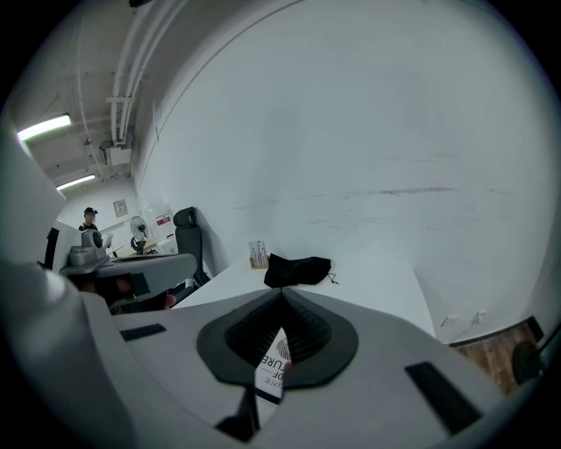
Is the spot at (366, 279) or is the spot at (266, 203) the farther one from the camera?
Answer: the spot at (266, 203)
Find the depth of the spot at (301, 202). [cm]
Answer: 56.1 cm
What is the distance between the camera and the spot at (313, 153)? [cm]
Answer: 47.3 cm
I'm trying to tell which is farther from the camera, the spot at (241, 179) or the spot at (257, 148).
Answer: the spot at (241, 179)
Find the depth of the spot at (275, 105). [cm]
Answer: 46.9 cm
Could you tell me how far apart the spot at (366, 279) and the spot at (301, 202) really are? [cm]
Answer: 41.0 cm
